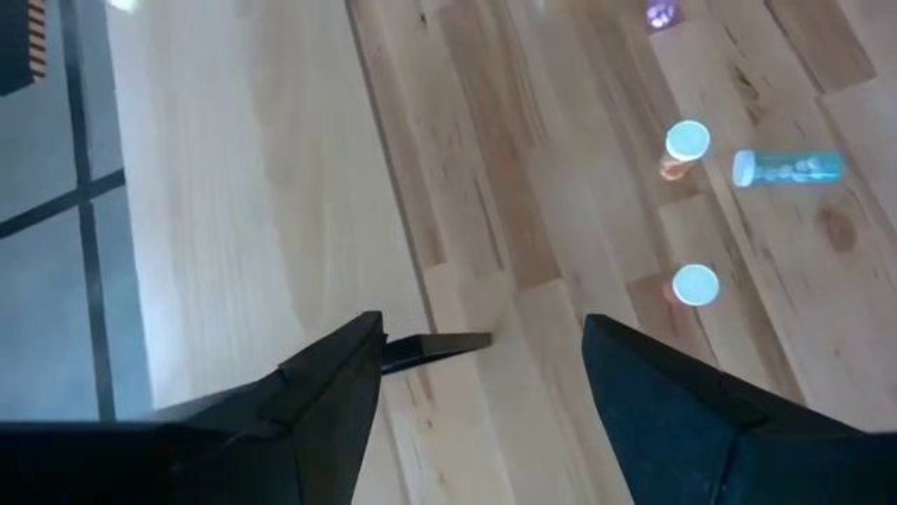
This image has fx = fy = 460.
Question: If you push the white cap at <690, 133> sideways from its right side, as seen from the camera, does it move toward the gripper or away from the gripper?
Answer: Toward the gripper

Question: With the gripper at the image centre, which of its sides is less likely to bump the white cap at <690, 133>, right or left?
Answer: Left

